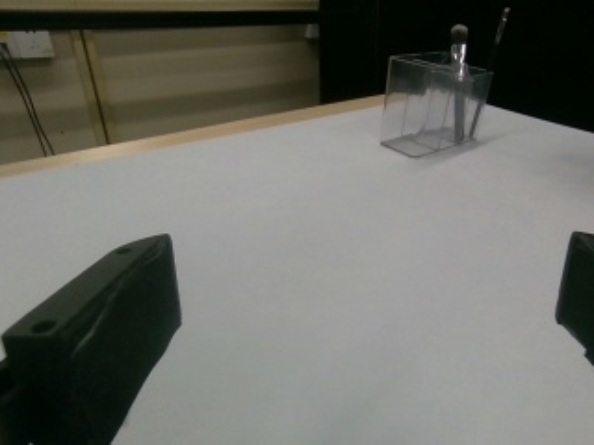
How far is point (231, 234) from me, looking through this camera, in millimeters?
about 310 millimeters

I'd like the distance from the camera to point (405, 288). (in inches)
about 10.2 inches

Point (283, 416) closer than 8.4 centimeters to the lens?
no

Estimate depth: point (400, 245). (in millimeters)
about 302 millimeters

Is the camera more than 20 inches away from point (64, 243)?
no

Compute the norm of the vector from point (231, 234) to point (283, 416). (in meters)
about 0.155 meters

